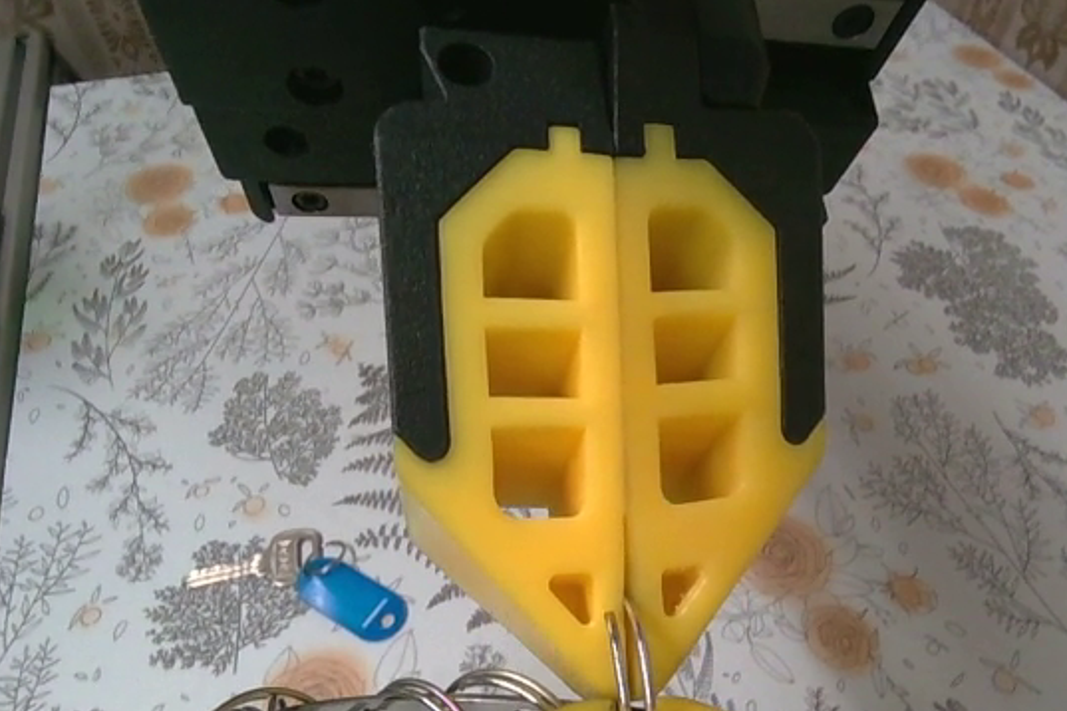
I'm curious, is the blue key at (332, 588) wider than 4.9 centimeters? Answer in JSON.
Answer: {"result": false}
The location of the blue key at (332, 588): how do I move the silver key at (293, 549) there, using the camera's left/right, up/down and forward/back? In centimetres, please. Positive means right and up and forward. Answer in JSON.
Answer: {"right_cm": 2.2, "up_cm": -1.4, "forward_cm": -1.5}
